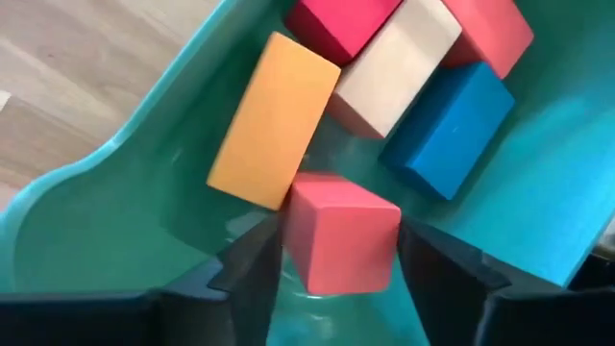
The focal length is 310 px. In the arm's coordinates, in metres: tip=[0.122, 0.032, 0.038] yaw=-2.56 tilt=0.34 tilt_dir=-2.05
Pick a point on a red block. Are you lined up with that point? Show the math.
Red block: pixel (342, 235)
Spot straight below the gripper: (343, 227)
Error right in the image ≈ -0.005 m
Error up in the image ≈ 0.001 m
Image right, in the arm's axes = (cos(yaw), sin(yaw)) = (cos(-2.56), sin(-2.56)) = (-0.836, -0.549)
Image up, in the arm's axes = (-sin(yaw), cos(yaw)) = (0.549, -0.836)
Move = error right × image right + error up × image up = -0.005 × (-0.836, -0.549) + 0.001 × (0.549, -0.836) = (0.005, 0.002) m
Target = tip + move = (0.122, 0.032) + (0.005, 0.002) = (0.127, 0.034) m
Length of the move = √(0.005² + 0.002²) = 0.005 m
Lined up (within 0.02 m)? 0.005 < 0.02, so yes
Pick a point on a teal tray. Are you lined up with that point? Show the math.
Teal tray: pixel (126, 201)
Spot straight below the gripper: (343, 227)
Error right in the image ≈ -0.077 m
Error up in the image ≈ 0.004 m
Image right, in the arm's axes = (cos(yaw), sin(yaw)) = (cos(-2.56), sin(-2.56)) = (-0.836, -0.549)
Image up, in the arm's axes = (-sin(yaw), cos(yaw)) = (0.549, -0.836)
Move = error right × image right + error up × image up = -0.077 × (-0.836, -0.549) + 0.004 × (0.549, -0.836) = (0.067, 0.039) m
Target = tip + move = (0.122, 0.032) + (0.067, 0.039) = (0.189, 0.071) m
Length of the move = √(0.067² + 0.039²) = 0.078 m
Lined up (within 0.02 m)? 0.078 ≥ 0.02, so no
